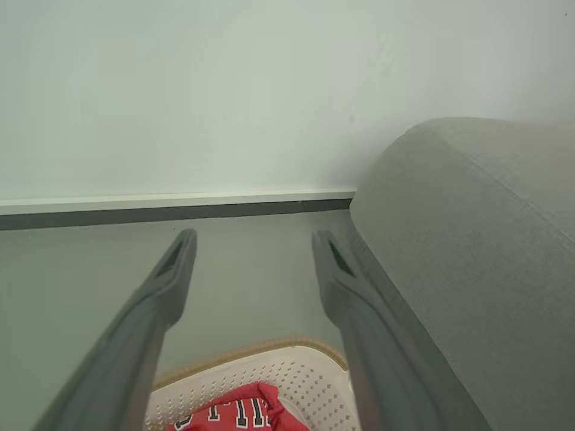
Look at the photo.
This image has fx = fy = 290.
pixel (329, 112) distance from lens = 22.4 in
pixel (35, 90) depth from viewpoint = 13.8 in
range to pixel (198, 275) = 20.5 in
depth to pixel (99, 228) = 20.6 in
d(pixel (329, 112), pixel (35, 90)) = 18.5 in
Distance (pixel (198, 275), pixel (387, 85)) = 19.9 in
